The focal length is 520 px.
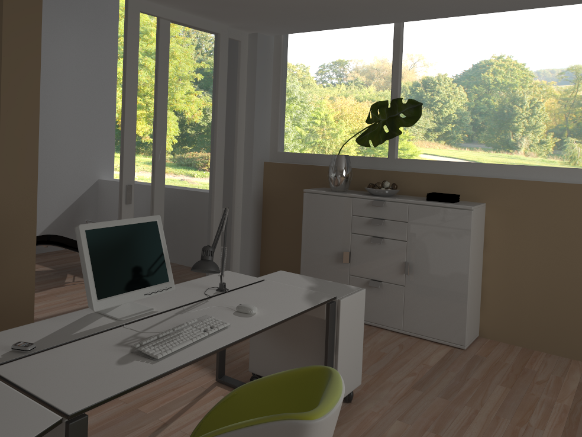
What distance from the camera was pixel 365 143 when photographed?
455 centimetres

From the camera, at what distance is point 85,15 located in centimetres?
659

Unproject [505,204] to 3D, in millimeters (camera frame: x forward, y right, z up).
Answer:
(4156, 1701, 113)

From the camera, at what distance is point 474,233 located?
4.04 metres

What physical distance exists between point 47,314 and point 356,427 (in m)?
2.84

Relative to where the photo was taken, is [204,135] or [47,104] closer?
[204,135]

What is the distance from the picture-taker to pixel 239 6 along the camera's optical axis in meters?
4.13

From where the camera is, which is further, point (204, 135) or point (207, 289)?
point (204, 135)

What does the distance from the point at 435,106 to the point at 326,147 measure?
116cm

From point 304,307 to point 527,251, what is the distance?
226 centimetres

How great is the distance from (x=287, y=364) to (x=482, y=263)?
2.01 meters

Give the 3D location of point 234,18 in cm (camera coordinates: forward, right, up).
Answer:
(456, -51, 181)

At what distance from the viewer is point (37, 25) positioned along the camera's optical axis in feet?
10.7

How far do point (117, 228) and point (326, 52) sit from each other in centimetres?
330

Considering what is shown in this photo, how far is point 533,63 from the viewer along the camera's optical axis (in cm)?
401

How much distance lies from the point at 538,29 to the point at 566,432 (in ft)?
9.29

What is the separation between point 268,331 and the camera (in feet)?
10.6

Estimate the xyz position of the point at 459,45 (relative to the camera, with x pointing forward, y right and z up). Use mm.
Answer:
(4311, 1438, 1472)

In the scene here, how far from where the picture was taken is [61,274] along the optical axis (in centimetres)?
570

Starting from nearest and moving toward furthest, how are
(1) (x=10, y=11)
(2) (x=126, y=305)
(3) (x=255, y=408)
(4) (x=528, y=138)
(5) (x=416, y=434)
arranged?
(3) (x=255, y=408) < (2) (x=126, y=305) < (5) (x=416, y=434) < (1) (x=10, y=11) < (4) (x=528, y=138)

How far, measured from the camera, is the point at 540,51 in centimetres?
397

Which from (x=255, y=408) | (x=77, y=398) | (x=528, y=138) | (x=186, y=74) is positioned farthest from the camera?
(x=186, y=74)
